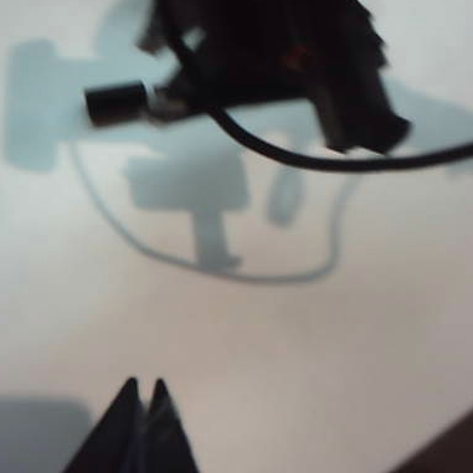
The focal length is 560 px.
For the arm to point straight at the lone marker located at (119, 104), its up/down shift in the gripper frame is 3.0cm down.
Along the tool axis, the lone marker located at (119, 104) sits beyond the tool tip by 21.1cm.
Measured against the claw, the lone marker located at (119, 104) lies left.
